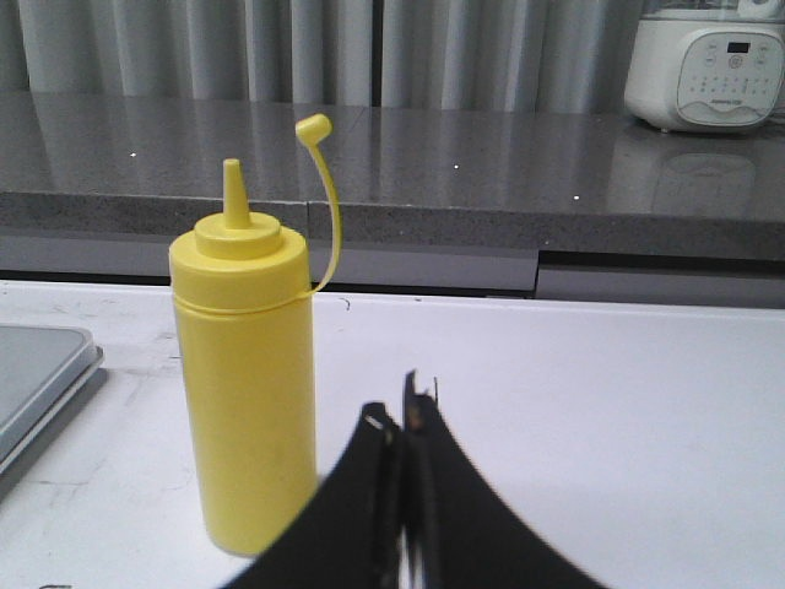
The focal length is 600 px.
Advance the TCP 3 inches along its approach direction: would it remain short of the yellow bottle at column 241, row 276? Answer yes or no.

Yes.

left or right of the gripper, the yellow bottle at column 241, row 276?

Left.

